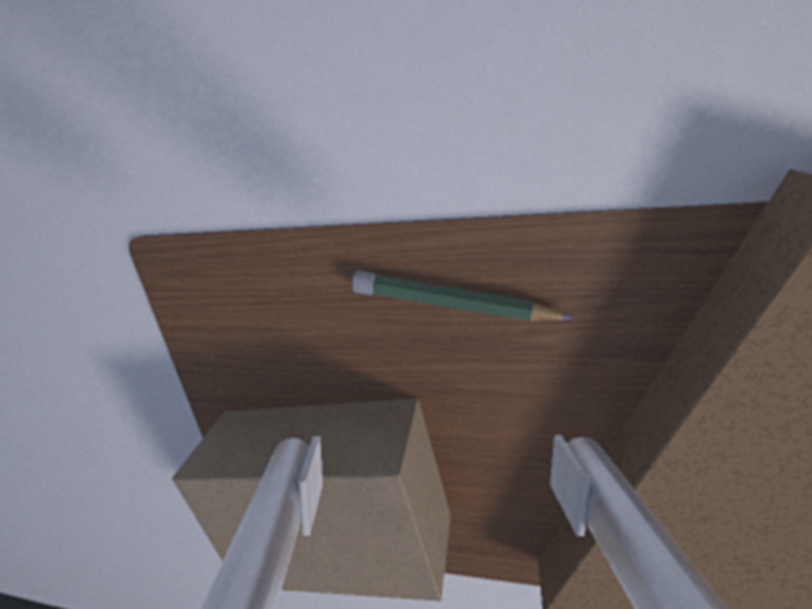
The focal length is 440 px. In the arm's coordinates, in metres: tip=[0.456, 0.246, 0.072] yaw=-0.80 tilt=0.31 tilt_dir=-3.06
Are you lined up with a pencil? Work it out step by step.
Pencil: pixel (453, 297)
Spot straight below the gripper: (459, 310)
Error right in the picture ≈ -0.003 m
Error up in the picture ≈ 0.011 m
Picture right, in the arm's axes = (cos(yaw), sin(yaw)) = (cos(-0.80), sin(-0.80)) = (0.697, -0.717)
Picture up, in the arm's axes = (-sin(yaw), cos(yaw)) = (0.717, 0.697)
Move = error right · picture right + error up · picture up = -0.003 · (0.697, -0.717) + 0.011 · (0.717, 0.697) = (0.006, 0.010) m
New position = tip + move = (0.456, 0.246) + (0.006, 0.010) = (0.462, 0.256) m
Distance to move = √(0.006² + 0.010²) = 0.012 m
Lined up (within 0.02 m)? 0.012 < 0.02, so yes
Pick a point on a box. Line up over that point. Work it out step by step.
Box: pixel (360, 499)
Spot straight below the gripper: (459, 310)
Error right in the picture ≈ -0.035 m
Error up in the picture ≈ -0.069 m
Picture right, in the arm's axes = (cos(yaw), sin(yaw)) = (cos(-0.80), sin(-0.80)) = (0.697, -0.717)
Picture up, in the arm's axes = (-sin(yaw), cos(yaw)) = (0.717, 0.697)
Move = error right · picture right + error up · picture up = -0.035 · (0.697, -0.717) + (-0.069) · (0.717, 0.697) = (-0.074, -0.023) m
New position = tip + move = (0.456, 0.246) + (-0.074, -0.023) = (0.382, 0.223) m
Distance to move = √((-0.074)² + (-0.023)²) = 0.077 m
Already lined up (within 0.02 m)? 0.077 ≥ 0.02, so no
